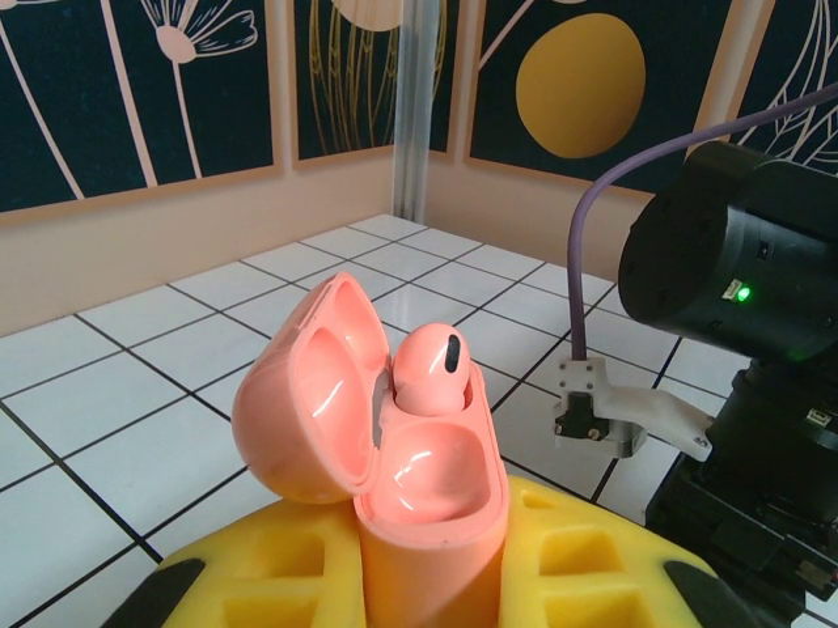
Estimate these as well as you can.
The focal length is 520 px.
* **the pink case range from camera:** 8 cm
* **farther object (the salmon-pink earbud | the lid):** The salmon-pink earbud
